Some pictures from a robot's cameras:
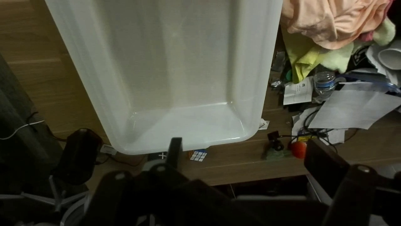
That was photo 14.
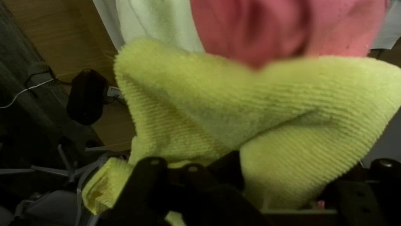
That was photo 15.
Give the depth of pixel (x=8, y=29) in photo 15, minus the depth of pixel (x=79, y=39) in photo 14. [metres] 1.341m
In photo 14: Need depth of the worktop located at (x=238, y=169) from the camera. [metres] about 1.172m
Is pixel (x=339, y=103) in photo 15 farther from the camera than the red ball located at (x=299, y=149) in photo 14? no
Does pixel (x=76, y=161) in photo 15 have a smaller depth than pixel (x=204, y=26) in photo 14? no
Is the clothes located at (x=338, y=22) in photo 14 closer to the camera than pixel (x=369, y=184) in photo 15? no
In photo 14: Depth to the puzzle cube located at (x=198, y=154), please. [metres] about 0.956m
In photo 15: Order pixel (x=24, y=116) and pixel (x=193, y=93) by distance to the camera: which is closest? pixel (x=193, y=93)
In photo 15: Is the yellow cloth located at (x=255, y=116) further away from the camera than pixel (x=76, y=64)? no
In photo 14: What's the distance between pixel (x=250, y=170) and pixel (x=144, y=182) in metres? about 1.145m
